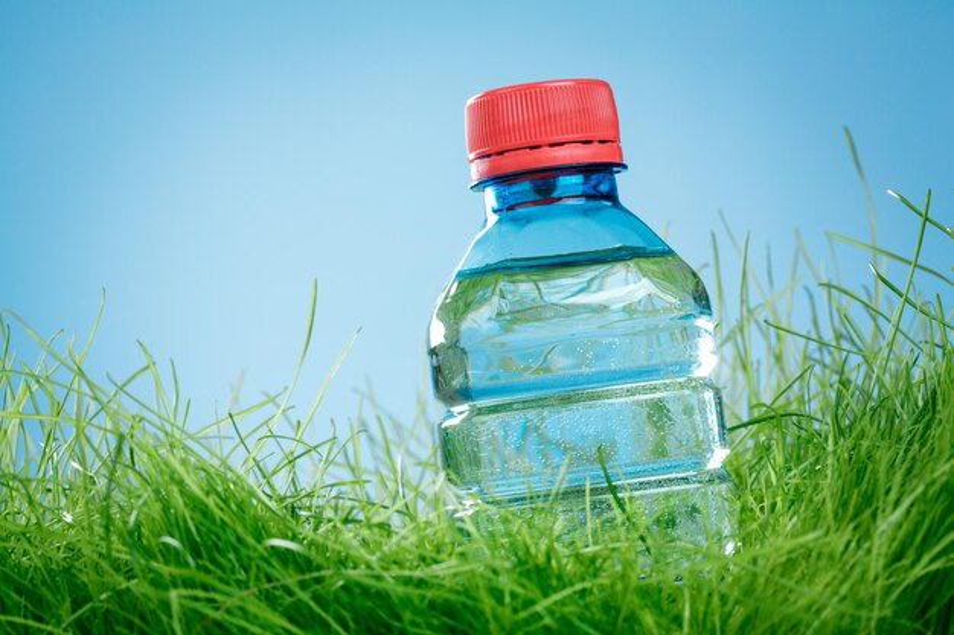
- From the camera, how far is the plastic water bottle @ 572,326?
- 41.3 cm
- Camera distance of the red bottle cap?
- 37.7 cm
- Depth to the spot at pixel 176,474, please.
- 34.0 cm
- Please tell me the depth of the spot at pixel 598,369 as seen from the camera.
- 41.5 cm
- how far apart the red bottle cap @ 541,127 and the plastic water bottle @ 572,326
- 5.3 cm
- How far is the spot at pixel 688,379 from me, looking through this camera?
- 42.5 cm
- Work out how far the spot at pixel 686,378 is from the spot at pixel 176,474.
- 13.2 cm
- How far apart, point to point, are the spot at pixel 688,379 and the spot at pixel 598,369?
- 2.3 cm
